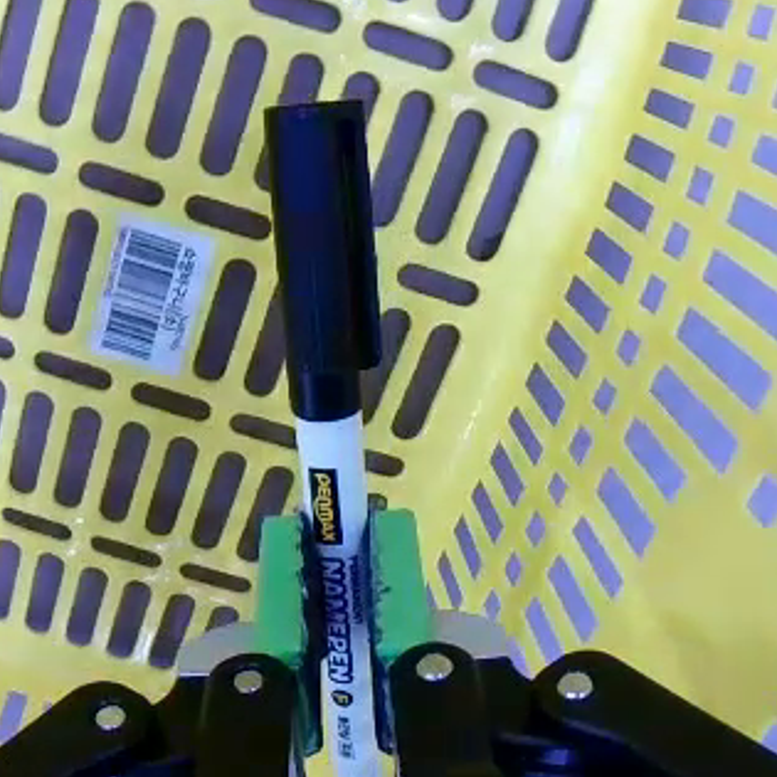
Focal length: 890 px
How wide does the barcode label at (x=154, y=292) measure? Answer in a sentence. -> To fit around the barcode label at (x=154, y=292), the fingers should spread 2.5 cm.
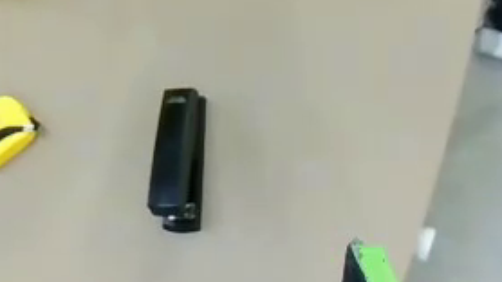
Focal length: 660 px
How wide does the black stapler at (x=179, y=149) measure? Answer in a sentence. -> To fit around the black stapler at (x=179, y=149), the fingers should spread 4.0 cm.
